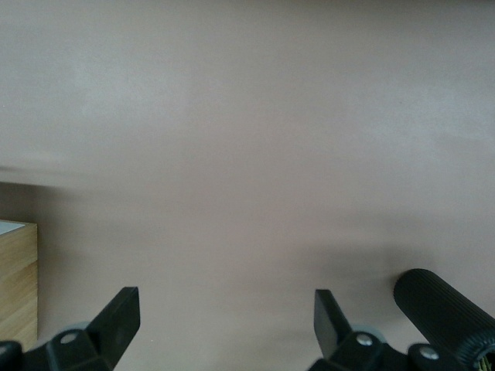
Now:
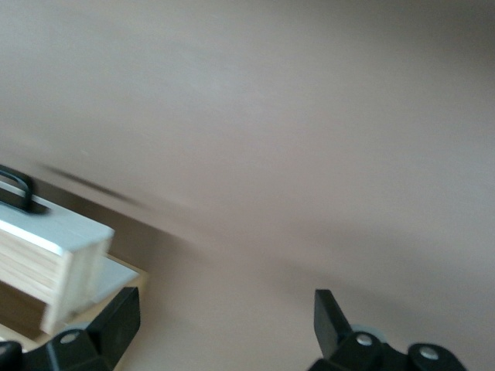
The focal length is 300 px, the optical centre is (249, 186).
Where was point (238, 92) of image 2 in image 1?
[62, 58]
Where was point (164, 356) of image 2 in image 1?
[73, 289]
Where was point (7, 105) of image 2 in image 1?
out of view
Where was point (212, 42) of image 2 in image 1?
[27, 22]
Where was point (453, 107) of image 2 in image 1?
[218, 32]
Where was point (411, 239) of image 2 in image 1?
[220, 137]
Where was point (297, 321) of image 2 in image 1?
[163, 224]
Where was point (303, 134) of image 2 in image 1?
[121, 79]
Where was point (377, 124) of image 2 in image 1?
[170, 58]
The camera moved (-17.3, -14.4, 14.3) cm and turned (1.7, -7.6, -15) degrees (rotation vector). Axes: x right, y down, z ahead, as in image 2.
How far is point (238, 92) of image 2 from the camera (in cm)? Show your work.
Same point in image 1: (62, 58)
Lens distortion: small
Corrected for the turn = (62, 58) rotated by (-1.7, 7.6, 15) degrees = (149, 40)
Parallax in x = 149 - 238 = -89 px
Pixels from centre = 149 - 249 = -100 px
Depth = (focal length * move right - pixels from centre * move ahead) / parallax = (300 * (-17.3) - (-100) * 14.3) / (-89) = (-5190 - (-1430)) / (-89) = -3760 / (-89) = 42.2 cm
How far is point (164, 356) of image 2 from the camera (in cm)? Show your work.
Same point in image 1: (73, 289)
Lens distortion: small
Corrected for the turn = (73, 289) rotated by (-1.7, 7.6, 15) degrees = (101, 250)
Parallax in y = 250 - 356 = -106 px
Pixels from centre = 250 - 186 = 64 px
Depth = (focal length * move down - pixels from centre * move ahead) / parallax = (300 * (-14.4) - 64 * 14.3) / (-106) = (-4320 - 915.2) / (-106) = -5235.2 / (-106) = 49.4 cm
